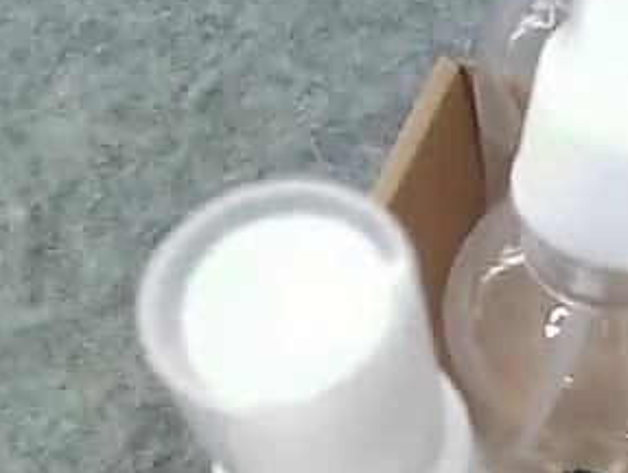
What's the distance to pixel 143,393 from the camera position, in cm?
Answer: About 24.9 cm
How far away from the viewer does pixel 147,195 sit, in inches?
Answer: About 11.1 in
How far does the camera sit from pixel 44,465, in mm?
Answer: About 246 mm
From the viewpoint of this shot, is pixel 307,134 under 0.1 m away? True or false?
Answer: False
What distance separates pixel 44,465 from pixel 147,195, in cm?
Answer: About 7.7 cm
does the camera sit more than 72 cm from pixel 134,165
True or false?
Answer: False
